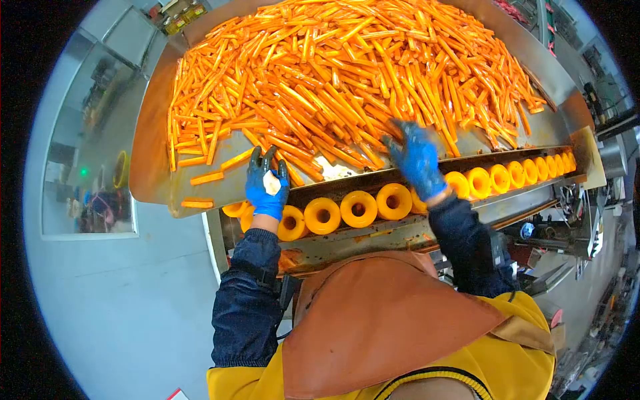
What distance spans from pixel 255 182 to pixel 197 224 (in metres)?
1.99

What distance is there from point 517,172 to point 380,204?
1.551 feet

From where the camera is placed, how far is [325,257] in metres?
0.66

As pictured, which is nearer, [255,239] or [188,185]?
[255,239]

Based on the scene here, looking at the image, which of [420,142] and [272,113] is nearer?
[420,142]

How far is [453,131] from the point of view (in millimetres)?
428

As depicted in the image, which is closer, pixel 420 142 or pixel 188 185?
pixel 420 142

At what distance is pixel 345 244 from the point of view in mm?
698

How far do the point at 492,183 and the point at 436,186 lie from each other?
29.4cm

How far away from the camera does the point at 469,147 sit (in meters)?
0.45

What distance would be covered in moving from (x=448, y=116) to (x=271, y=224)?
49.1 cm

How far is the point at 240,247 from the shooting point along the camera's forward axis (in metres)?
0.33

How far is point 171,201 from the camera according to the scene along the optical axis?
1.612 ft

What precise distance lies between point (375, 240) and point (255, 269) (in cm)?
42.5

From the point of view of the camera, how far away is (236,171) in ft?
1.57

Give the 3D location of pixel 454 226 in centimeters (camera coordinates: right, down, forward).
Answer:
(20.1, 3.8, 31.2)

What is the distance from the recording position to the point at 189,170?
50.2 cm

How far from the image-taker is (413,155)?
0.34m

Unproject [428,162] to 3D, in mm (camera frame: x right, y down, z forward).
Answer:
(164, -76, 339)

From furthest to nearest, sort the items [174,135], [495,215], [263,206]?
[495,215], [174,135], [263,206]

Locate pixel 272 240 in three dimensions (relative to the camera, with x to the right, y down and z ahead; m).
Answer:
(-0.122, 0.068, 0.370)

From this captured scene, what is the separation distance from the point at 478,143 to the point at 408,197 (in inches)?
10.60

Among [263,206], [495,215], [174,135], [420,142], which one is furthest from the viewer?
[495,215]
